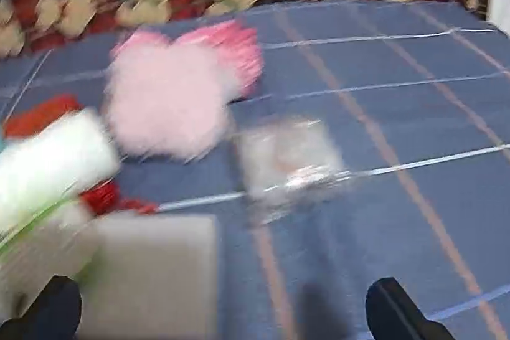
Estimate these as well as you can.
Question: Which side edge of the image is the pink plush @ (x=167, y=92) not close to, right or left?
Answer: Right.

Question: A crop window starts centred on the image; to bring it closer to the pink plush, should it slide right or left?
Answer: Left.

